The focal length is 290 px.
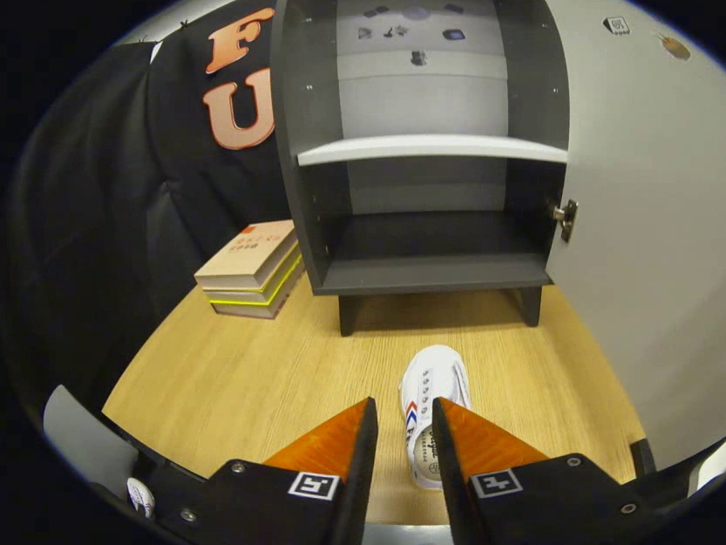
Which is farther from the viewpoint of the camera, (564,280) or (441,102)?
(441,102)

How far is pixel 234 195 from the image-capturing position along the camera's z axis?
836 millimetres

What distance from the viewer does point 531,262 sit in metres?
0.363

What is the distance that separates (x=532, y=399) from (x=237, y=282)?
0.509 m

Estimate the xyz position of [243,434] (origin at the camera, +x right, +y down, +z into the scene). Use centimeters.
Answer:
(-17.1, 24.3, 30.2)

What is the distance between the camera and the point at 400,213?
59.3 centimetres

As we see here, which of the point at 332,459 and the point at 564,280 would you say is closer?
the point at 332,459

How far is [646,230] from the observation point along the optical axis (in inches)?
5.71

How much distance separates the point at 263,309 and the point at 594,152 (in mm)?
572

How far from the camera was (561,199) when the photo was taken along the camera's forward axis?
0.931 feet

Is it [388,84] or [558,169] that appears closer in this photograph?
[558,169]

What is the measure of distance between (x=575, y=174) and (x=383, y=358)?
380 mm

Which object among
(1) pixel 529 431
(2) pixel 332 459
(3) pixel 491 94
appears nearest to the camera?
(2) pixel 332 459

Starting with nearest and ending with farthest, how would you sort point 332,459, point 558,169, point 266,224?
1. point 332,459
2. point 558,169
3. point 266,224

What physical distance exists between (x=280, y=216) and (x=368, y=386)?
0.680m

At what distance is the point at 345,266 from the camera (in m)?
0.420

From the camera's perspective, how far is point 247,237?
0.626 meters

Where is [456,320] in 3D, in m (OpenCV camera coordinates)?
(0.151, 0.090, 0.442)

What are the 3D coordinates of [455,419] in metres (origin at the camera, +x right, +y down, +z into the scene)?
(0.041, 0.079, 0.112)

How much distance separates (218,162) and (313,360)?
0.771 metres

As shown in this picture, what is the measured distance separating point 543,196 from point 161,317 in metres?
1.131

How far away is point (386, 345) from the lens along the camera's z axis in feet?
1.374

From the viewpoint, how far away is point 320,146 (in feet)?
1.232
